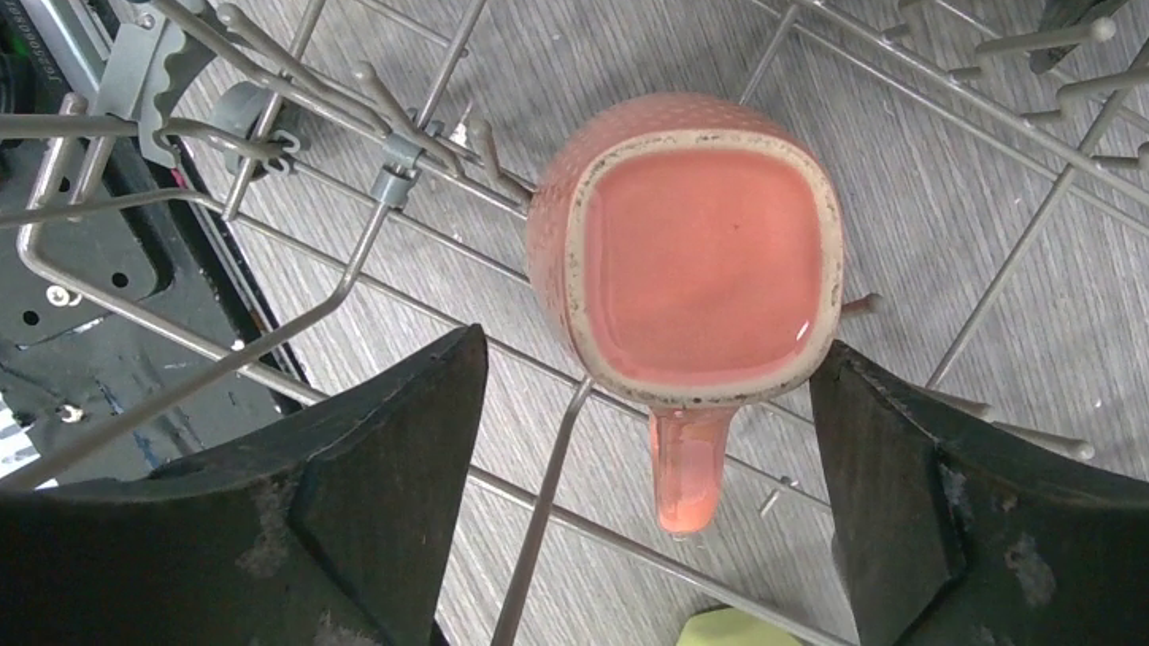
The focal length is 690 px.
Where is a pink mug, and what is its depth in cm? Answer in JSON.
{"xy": [684, 221], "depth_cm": 12.1}
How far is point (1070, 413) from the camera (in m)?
0.287
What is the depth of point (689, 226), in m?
0.121
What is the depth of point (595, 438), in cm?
28.9
